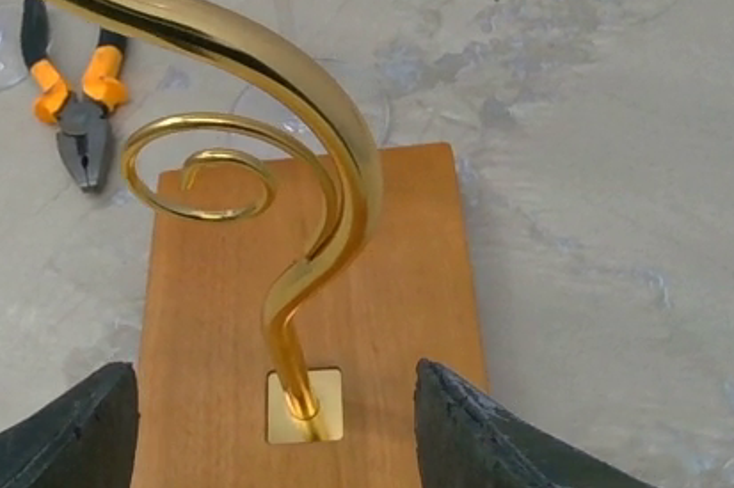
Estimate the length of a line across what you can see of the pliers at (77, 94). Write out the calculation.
Physical size ≈ 4.1 cm
Edges: (39, 94), (127, 94)
Size in pixels = 127 − 39 = 88 px
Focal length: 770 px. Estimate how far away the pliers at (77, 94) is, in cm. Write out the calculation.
Distance = focal length × physical size / size in pixels = 770 × 4.1 / 88 = 35.9 cm
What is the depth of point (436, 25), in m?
0.370
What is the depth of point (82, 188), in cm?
34.2
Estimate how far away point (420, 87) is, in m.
0.351
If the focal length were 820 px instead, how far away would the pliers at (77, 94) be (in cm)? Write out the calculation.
Distance = focal length × physical size / size in pixels = 820 × 4.1 / 88 = 38.2 cm
